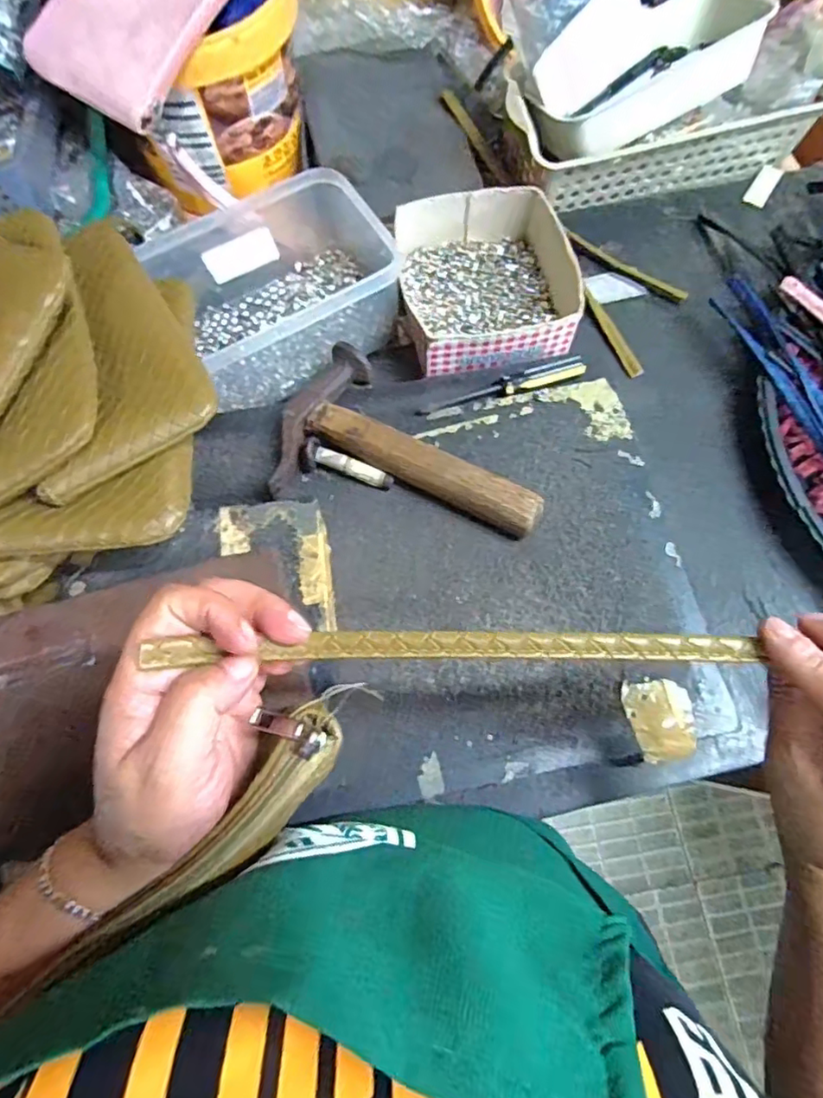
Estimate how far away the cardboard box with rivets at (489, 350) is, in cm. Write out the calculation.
Opposite edges: (400, 293), (578, 263)
Real span across the view ≈ 14.9 cm
Apparent span = √((578 - 400)² + (293 - 263)²) = 181 px
Focal length ≈ 590 px
Distance = focal length × real span / apparent span = 590 × 14.9 / 181 = 48.6 cm
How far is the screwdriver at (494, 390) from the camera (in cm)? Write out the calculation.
Opposite edges: (416, 413), (584, 363)
Real span across the view ≈ 13.6 cm
Apparent span = √((584 - 416)² + (413 - 363)²) = 175 px
Distance = focal length × real span / apparent span = 590 × 13.6 / 175 = 45.9 cm
